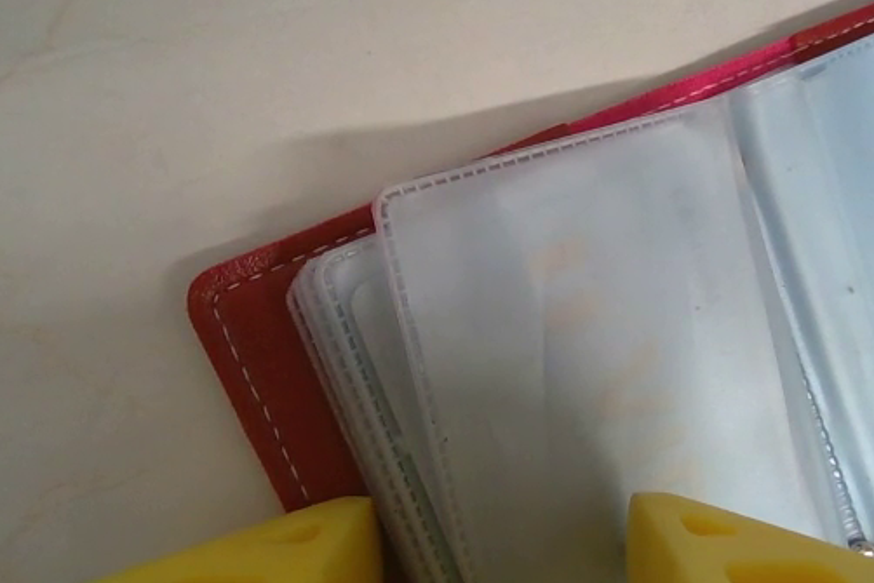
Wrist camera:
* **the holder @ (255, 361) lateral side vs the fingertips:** Left.
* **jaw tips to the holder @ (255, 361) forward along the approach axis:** 0.7 cm.
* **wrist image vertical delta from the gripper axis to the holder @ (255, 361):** Up 2.2 cm.
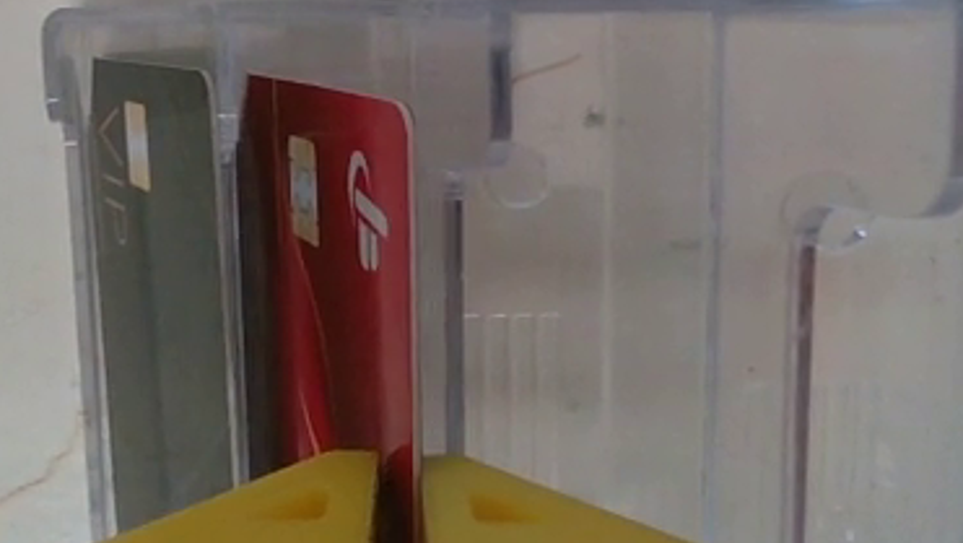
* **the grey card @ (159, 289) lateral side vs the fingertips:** Left.
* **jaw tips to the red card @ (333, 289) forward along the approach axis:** 1.2 cm.
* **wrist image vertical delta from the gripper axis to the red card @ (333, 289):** Up 1.5 cm.
